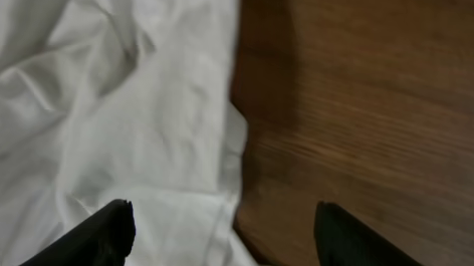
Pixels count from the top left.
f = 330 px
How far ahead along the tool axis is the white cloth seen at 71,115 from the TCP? About 13.8 centimeters
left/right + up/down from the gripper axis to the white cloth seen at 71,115 Left by 11.2 centimeters, then down by 4.1 centimeters
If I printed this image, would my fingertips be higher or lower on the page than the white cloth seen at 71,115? Lower
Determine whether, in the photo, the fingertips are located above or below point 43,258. Above
